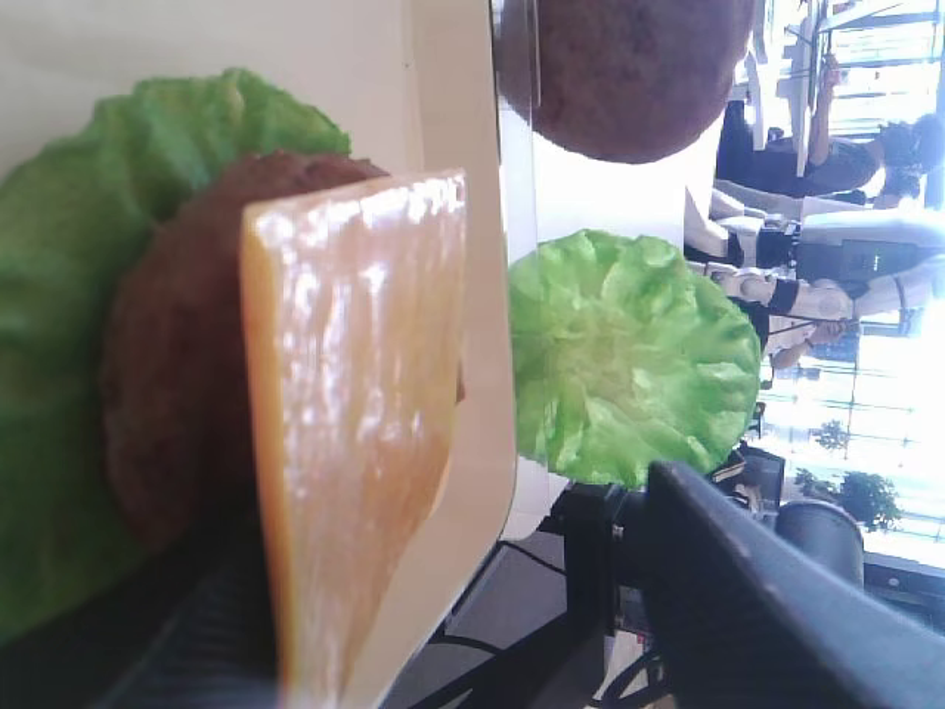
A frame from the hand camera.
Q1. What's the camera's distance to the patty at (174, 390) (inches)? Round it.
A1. The patty at (174, 390) sits about 4 inches away.

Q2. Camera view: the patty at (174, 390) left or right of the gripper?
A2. Confirmed: left.

